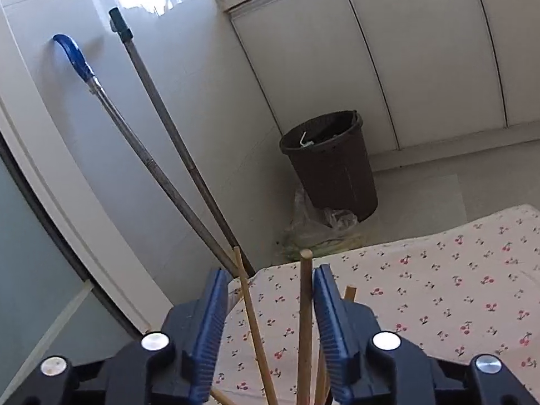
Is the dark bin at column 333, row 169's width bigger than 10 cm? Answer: yes
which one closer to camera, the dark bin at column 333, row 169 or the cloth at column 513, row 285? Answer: the cloth
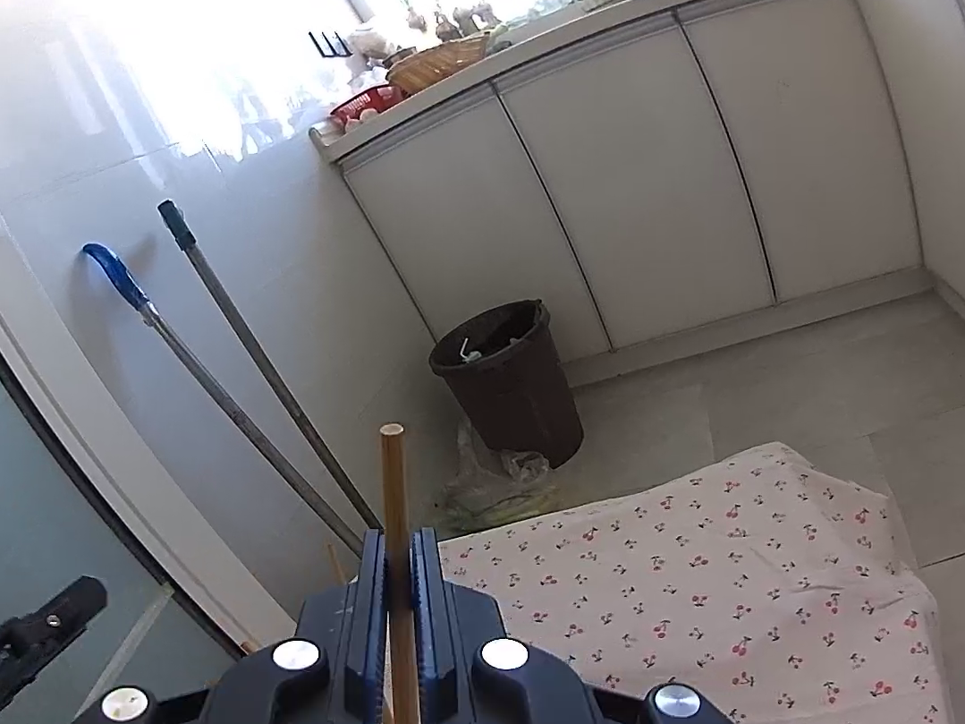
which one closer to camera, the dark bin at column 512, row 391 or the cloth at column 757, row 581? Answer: the cloth
